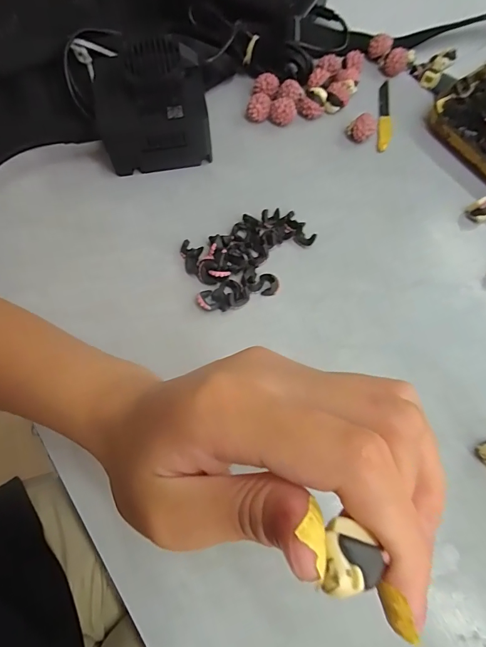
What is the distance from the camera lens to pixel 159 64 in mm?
257

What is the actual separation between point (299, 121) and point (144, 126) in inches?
5.19

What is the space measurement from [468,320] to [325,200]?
13.2 centimetres

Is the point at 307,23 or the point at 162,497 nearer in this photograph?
the point at 162,497

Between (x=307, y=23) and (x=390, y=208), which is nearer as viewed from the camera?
(x=390, y=208)

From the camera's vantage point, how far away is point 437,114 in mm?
310

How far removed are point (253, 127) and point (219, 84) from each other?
2.19 inches

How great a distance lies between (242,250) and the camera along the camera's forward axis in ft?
0.896

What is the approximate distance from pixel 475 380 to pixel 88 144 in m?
0.333

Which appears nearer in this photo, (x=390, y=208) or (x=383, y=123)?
(x=390, y=208)

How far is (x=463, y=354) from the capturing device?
25.2 centimetres

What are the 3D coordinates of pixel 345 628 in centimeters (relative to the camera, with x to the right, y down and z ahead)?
(5.3, 15.8, 19.8)

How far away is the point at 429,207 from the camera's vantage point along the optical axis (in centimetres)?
28.6

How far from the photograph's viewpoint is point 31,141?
304 millimetres

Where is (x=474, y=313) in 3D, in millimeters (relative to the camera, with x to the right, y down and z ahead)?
(158, -7, 261)

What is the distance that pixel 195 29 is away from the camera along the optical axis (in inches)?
12.38

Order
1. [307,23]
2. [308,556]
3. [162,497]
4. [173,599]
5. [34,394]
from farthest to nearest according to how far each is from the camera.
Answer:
[307,23]
[173,599]
[34,394]
[162,497]
[308,556]

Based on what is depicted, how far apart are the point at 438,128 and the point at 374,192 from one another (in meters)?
0.082

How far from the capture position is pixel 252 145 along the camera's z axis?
318 millimetres

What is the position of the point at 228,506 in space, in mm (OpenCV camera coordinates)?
(-4, 50, 104)

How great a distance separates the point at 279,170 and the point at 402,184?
96 millimetres

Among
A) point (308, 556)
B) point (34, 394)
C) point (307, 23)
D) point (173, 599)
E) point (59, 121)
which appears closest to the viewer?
point (308, 556)

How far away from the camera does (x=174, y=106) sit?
266mm
